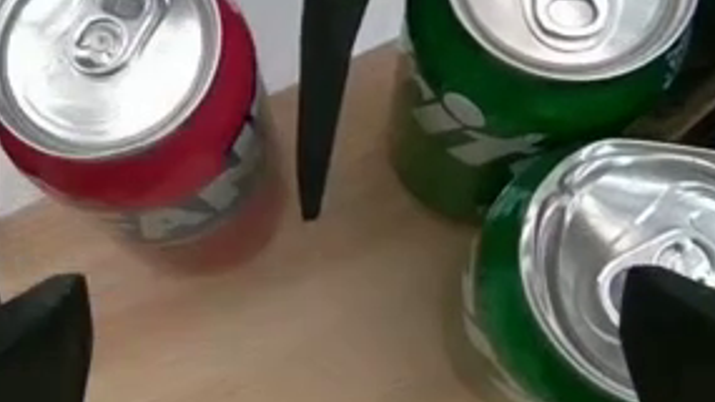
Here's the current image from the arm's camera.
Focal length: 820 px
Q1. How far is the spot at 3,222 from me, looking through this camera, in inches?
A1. 11.3 inches.

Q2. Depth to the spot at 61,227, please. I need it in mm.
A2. 287 millimetres.

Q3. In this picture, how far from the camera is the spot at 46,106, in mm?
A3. 165 millimetres.

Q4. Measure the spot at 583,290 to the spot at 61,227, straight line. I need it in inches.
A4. 7.7 inches.

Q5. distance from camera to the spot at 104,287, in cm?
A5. 28.2 centimetres.

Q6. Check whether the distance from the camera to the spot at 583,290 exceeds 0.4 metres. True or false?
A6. False.

